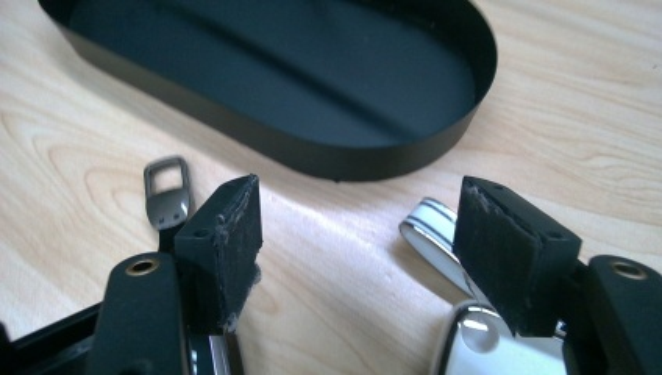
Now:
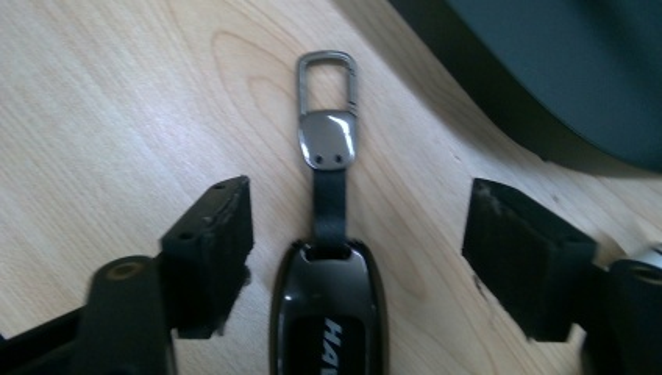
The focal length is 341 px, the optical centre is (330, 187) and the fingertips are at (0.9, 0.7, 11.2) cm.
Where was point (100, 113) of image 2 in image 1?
out of view
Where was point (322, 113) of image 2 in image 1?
[163, 193]
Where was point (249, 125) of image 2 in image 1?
[112, 221]
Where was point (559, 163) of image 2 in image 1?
[350, 179]
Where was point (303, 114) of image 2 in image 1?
[147, 196]
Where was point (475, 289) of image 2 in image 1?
[336, 303]
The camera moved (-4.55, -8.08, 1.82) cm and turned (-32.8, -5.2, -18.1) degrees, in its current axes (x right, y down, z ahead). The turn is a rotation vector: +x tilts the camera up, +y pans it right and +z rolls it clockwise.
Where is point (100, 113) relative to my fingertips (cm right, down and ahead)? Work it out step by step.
In image 1: out of view, so can't triangulate
Estimated depth ≈ 12.6 cm
Right of the camera = (x - centre x) × depth / focal length = (100 - 330) × 12.6 / 341 = -8.5 cm
Down from the camera = (y - centre y) × depth / focal length = (113 - 187) × 12.6 / 341 = -2.7 cm
From the fingertips = (right, down, depth) - fingertips = (-8.5, -2.7, 12.6) - (0.9, 0.7, 11.2) = (-9.4, -3.4, 1.4) cm
Between the fingers? no
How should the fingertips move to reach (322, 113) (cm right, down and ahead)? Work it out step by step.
In image 1: (163, 193)
Lens distortion: small
With the camera's turn undone = (163, 193) rotated by (32.8, 5.2, 18.1) degrees = (210, -79)
Parallax in y = -79 - 113 = -192 px
Pixels from centre = -79 - 187 = -266 px
Depth = (focal length × move down - pixels from centre × move ahead) / parallax = (341 × (-8.08) - (-266) × 1.82) / (-192) = (-2755.28 - (-484.12)) / (-192) = -2271.16 / (-192) = 11.8 cm
Right of the camera = (x - centre x) × depth / focal length = (322 - 330) × 11.8 / 341 = -0.3 cm
Down from the camera = (y - centre y) × depth / focal length = (113 - 187) × 11.8 / 341 = -2.6 cm
From the fingertips = (right, down, depth) - fingertips = (-0.3, -2.6, 11.8) - (0.9, 0.7, 11.2) = (-1.2, -3.3, 0.6) cm
Between the fingers? no
